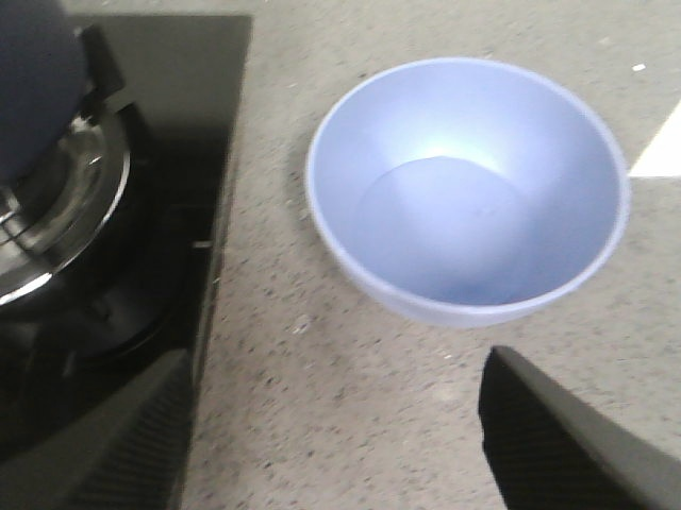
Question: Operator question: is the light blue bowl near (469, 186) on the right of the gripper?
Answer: Yes

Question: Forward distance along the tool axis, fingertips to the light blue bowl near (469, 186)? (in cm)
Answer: 21.2 cm

